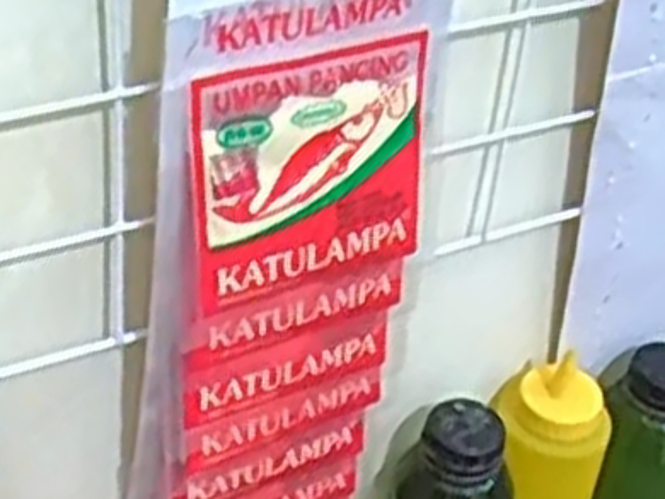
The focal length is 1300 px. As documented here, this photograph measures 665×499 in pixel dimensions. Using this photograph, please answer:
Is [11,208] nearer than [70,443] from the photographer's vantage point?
Yes

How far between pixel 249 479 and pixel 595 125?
22.5cm

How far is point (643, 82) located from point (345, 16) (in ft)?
0.549

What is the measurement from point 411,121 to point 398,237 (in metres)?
0.051

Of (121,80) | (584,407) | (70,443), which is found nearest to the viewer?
(121,80)

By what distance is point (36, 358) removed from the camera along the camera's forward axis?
51.7 centimetres

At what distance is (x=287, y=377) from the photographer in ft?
1.800

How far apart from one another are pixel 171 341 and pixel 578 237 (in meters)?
0.228

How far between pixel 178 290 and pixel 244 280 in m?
0.025

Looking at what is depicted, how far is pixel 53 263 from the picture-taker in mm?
500

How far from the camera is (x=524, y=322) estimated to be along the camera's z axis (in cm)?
67.8

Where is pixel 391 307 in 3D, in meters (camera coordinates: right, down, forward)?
(0.026, 0.025, 0.563)

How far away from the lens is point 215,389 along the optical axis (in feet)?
1.747

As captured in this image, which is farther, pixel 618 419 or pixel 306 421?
pixel 618 419

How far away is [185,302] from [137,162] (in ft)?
0.193

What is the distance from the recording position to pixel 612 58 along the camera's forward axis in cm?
55.8

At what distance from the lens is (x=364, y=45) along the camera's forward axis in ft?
1.574

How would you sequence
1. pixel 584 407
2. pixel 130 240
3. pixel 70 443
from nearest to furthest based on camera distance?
pixel 130 240 → pixel 70 443 → pixel 584 407

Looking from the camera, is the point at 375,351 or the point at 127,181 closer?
the point at 127,181

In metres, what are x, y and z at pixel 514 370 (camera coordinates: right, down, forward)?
(0.097, 0.065, 0.695)

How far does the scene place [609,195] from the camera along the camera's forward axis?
2.024ft

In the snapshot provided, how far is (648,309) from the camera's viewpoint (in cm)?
68.8

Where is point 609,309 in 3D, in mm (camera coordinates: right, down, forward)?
(145, 31, 677)
